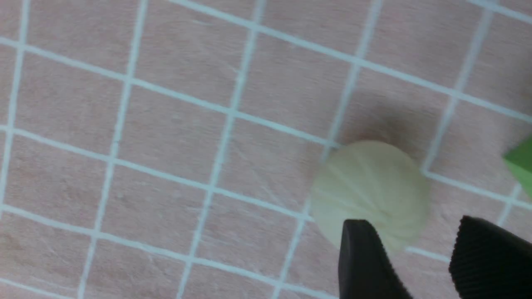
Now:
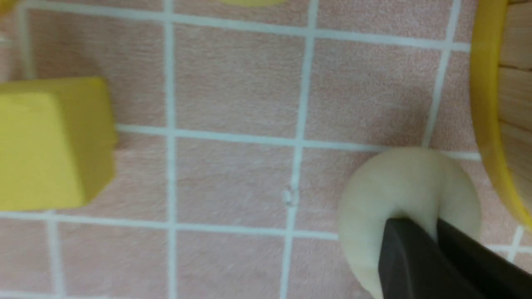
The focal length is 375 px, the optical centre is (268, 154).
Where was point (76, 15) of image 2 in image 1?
out of view
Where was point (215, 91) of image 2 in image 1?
out of view
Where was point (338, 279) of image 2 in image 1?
[514, 80]
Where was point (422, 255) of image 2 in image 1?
on the gripper
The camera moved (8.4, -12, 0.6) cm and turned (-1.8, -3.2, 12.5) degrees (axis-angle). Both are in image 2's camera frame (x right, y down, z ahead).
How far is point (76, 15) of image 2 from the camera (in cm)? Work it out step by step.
Same point in image 1: out of view, so can't triangulate
Depth by eye ≈ 12.8 cm
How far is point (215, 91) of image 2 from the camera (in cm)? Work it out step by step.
Same point in image 1: out of view, so can't triangulate
Depth by eye ≈ 13.7 cm
